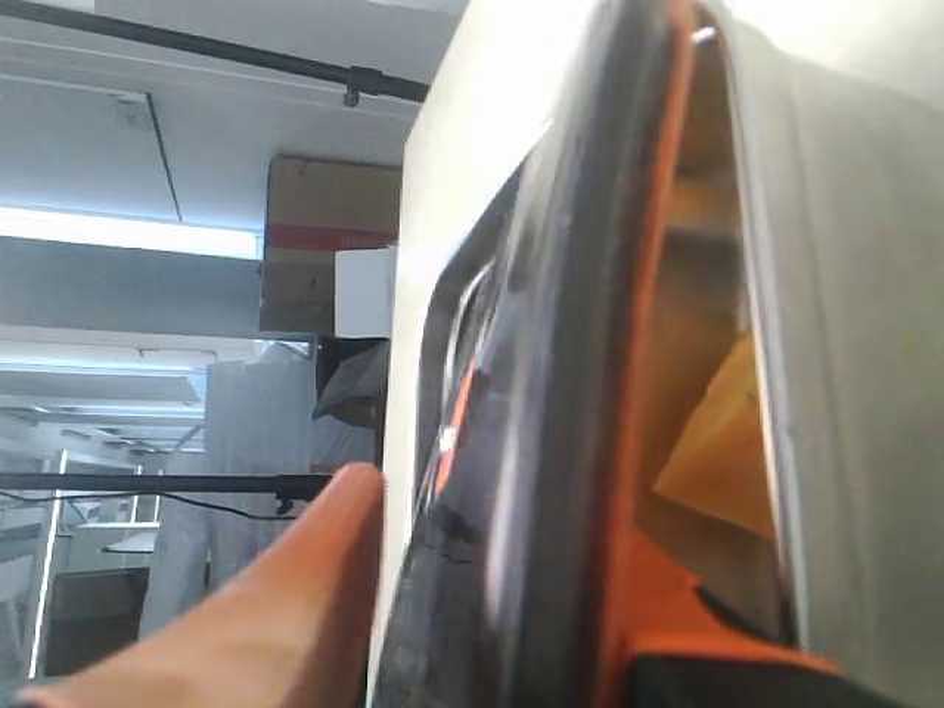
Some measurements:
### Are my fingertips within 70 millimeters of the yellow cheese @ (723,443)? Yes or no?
yes

